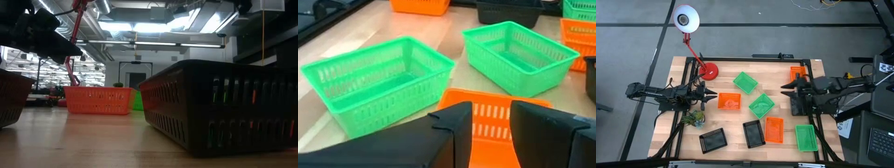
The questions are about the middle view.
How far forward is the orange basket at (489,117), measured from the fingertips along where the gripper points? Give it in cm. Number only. 16.5
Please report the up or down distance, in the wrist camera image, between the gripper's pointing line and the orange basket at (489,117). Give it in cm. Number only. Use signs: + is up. -9.6
